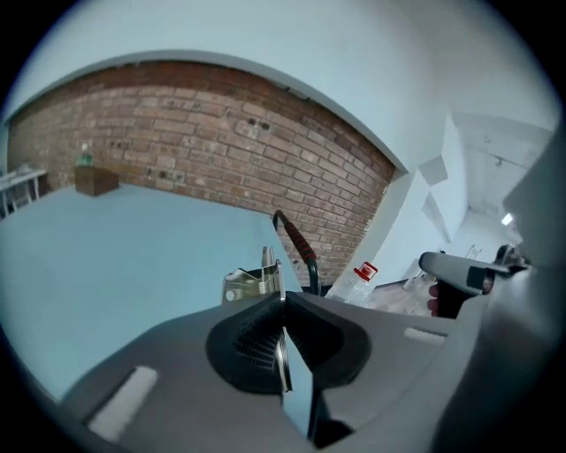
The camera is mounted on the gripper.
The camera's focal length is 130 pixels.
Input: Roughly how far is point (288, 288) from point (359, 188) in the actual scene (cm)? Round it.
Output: Somewhere around 65 cm.
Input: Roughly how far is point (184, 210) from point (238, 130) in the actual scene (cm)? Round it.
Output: Somewhere around 33 cm.
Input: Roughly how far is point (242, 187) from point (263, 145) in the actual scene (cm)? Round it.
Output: Somewhere around 18 cm.
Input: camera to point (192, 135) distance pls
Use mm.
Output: I'd say 359 mm.
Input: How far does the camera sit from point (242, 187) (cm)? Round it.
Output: Roughly 49 cm from the viewpoint.
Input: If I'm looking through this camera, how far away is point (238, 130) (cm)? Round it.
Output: Approximately 40 cm.
